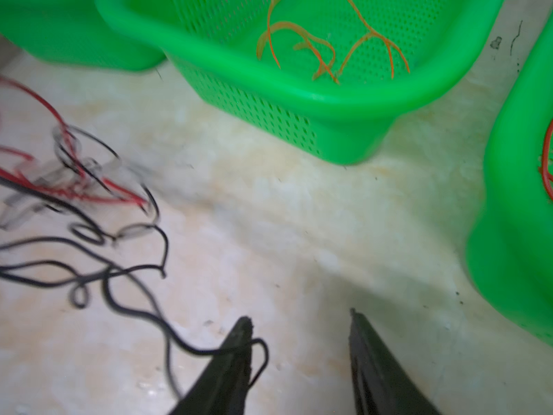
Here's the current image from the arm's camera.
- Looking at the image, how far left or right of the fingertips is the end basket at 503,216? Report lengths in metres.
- Right by 0.067 m
